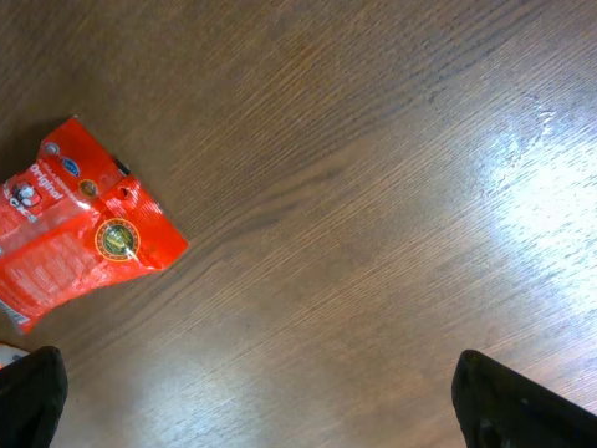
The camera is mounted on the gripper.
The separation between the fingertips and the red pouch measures 20.2 centimetres.
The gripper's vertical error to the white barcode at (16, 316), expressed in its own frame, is 11.3 centimetres down.
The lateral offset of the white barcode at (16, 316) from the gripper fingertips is 17.7 centimetres to the left.
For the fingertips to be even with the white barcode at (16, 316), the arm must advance 16.5 centimetres.
